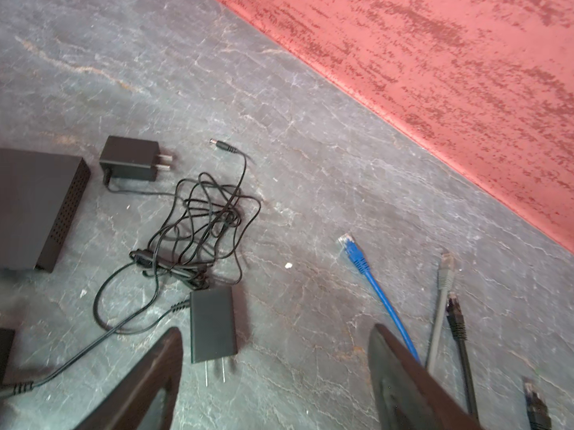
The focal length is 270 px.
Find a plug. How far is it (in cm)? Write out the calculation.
Location: (132, 158)
Edge pixels: (133, 138), (138, 179)
Span in the image = √((138 − 133)² + (179 − 138)²) = 41 px
Real span ≈ 4.1 cm
Depth = focal length × real span / span in the image = 270 × 4.1 / 41 = 27.0 cm
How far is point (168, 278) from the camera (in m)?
0.246
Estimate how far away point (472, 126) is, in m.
0.375
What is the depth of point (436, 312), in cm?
28.1
